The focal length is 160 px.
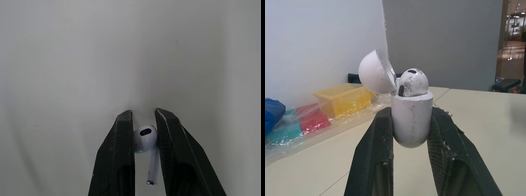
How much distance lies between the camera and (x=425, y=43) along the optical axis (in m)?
0.861

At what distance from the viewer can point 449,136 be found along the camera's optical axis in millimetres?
65

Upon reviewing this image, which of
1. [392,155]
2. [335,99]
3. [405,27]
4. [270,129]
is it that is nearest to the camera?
[392,155]

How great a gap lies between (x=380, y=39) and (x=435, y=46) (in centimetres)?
29.4

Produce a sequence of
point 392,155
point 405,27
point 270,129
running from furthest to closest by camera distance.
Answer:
point 405,27 > point 270,129 > point 392,155

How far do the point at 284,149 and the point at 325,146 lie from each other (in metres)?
0.093

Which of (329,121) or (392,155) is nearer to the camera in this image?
(392,155)

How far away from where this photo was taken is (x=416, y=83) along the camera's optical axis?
7.4 cm

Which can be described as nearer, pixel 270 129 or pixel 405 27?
pixel 270 129

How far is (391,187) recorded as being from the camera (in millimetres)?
64

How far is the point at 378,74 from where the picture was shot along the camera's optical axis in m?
0.071

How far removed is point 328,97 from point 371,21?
49.9 cm

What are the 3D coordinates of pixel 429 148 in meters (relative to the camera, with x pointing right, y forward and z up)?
(0.016, 0.079, -0.025)

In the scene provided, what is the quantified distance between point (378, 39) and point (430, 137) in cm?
83.9

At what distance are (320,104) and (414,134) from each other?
0.507 metres

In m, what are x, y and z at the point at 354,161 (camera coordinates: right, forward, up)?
(-0.016, 0.061, -0.024)

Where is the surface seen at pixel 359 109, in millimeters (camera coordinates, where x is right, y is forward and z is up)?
(-121, 522, -33)

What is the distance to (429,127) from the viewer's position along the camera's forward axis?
7.8 centimetres

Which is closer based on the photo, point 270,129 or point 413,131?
point 413,131

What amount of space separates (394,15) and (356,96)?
1.968ft

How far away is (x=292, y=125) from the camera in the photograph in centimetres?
42.1

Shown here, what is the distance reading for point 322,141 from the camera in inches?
15.17

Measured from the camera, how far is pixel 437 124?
7.1 centimetres
